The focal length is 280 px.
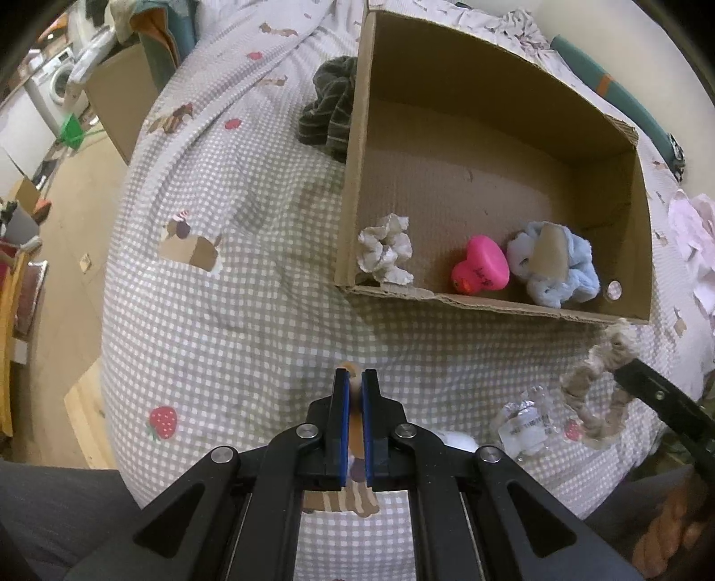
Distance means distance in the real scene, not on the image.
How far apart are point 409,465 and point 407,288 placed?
0.073 meters

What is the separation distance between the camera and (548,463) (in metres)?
0.158

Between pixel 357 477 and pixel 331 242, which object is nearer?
pixel 357 477

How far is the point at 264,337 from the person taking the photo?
170mm

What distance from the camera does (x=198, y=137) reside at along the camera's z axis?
226 mm

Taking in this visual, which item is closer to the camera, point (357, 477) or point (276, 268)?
point (357, 477)

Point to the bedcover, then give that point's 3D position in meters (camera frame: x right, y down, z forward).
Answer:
[250, 313], at (-0.069, 0.006, 0.174)

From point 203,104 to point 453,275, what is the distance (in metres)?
0.362

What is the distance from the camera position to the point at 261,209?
0.701 ft

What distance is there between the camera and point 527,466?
0.522ft

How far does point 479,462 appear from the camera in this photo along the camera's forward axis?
0.202 ft

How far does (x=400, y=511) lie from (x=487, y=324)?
14.3 centimetres

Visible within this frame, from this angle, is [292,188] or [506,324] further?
[292,188]

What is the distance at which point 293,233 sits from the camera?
20.5 cm

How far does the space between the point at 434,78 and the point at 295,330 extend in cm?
22.1

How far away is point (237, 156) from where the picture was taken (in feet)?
0.728

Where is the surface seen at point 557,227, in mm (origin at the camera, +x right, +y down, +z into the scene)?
(161, -61, 169)

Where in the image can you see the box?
(352, 148)

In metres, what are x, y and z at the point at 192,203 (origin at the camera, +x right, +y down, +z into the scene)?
(-0.143, -0.089, 0.201)
